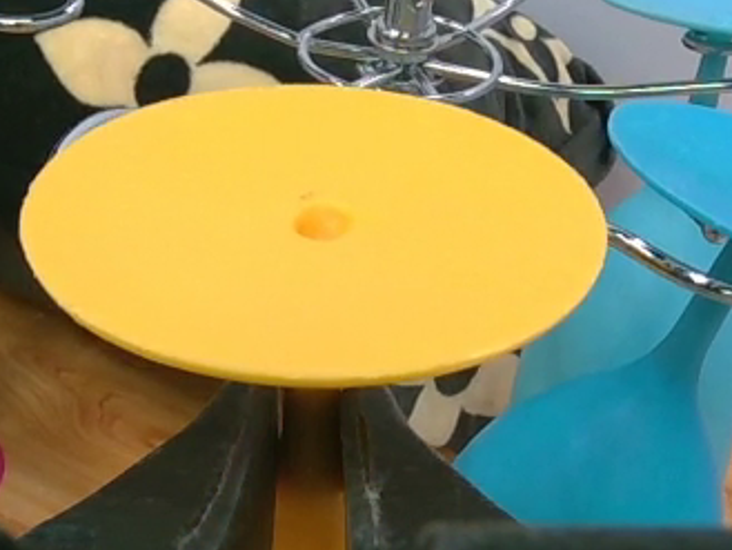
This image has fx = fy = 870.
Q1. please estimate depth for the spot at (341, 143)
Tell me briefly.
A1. Roughly 0.129 m from the viewpoint.

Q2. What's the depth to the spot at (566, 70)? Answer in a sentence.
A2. That's 0.610 m.

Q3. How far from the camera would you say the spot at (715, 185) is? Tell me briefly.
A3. 0.181 m or so.

